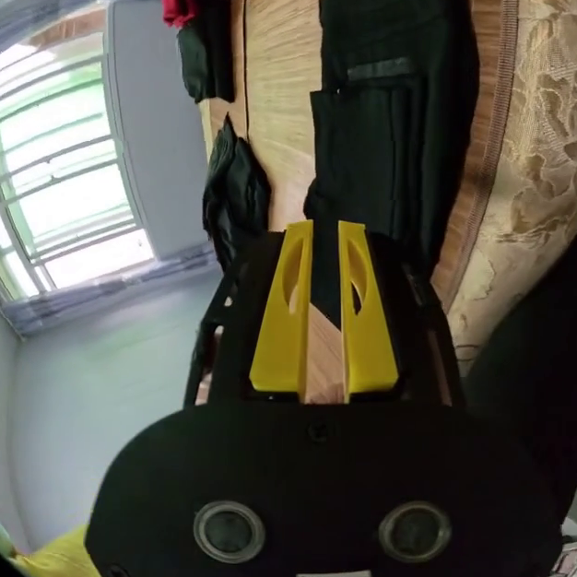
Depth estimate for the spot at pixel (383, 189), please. 31 centimeters
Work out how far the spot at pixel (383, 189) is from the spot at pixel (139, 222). 267 centimeters
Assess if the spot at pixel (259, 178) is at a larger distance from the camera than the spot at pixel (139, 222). no
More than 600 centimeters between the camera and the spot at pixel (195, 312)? no
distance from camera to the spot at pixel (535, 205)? 16 centimeters
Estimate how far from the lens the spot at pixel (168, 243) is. 256 centimeters
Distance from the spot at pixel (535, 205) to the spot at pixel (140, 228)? 292 centimeters
